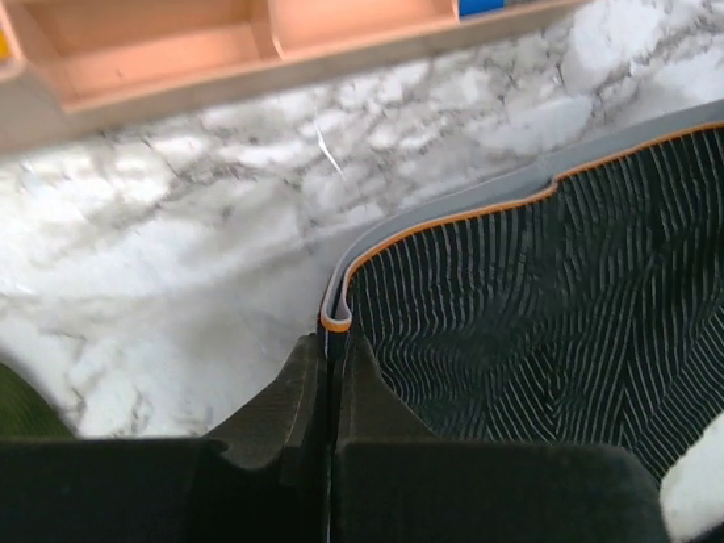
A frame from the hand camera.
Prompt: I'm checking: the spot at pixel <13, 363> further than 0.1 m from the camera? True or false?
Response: true

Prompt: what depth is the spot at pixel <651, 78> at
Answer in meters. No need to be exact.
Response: 0.31 m

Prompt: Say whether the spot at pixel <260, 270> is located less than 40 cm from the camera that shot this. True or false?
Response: true

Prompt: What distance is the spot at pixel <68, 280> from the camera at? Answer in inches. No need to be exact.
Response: 9 in

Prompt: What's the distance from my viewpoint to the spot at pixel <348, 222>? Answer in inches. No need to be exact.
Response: 10 in

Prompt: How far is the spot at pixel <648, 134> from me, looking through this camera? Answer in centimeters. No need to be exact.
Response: 24 cm

